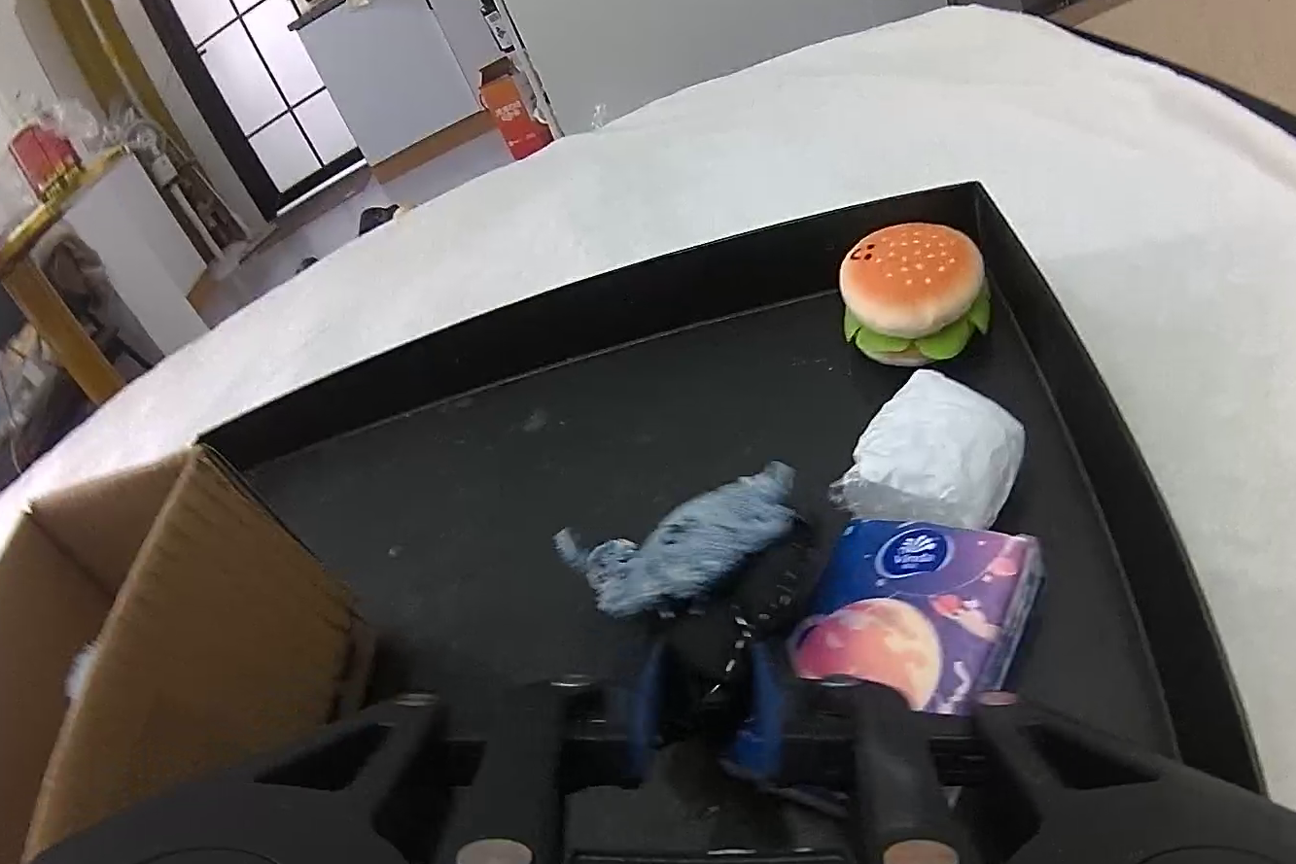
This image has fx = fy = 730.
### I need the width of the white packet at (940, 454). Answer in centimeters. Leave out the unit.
4.0

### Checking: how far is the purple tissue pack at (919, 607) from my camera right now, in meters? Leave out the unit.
0.150

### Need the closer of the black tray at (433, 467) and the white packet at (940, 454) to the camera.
white packet

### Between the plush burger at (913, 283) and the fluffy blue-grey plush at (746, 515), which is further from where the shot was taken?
plush burger

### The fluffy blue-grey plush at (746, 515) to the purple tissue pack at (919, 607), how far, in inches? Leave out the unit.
1.7

